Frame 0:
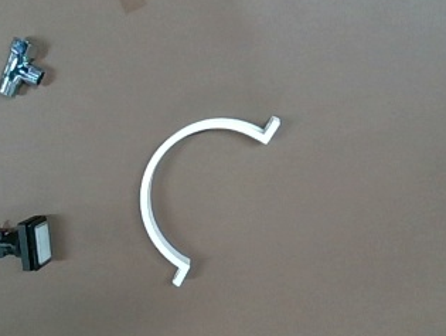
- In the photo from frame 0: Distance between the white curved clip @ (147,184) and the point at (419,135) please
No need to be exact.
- 0.28 metres
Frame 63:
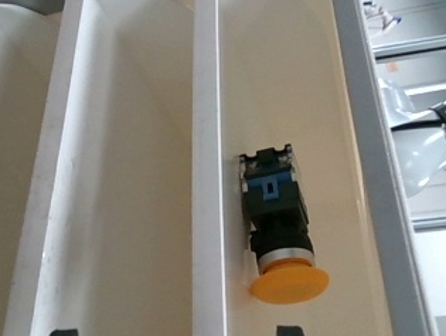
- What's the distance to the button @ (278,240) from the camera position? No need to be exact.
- 0.23 metres
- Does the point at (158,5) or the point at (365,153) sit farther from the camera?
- the point at (158,5)
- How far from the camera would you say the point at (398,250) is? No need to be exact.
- 0.18 metres
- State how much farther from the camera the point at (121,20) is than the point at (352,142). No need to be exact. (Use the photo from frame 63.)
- 0.08 metres
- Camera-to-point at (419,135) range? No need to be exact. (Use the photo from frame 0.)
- 0.56 metres
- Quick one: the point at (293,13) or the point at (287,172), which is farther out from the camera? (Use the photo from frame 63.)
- the point at (293,13)
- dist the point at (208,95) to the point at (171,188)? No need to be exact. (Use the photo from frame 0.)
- 0.10 metres
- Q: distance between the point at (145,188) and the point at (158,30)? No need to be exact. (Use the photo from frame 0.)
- 0.16 metres
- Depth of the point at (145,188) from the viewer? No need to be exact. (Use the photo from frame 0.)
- 0.55 metres
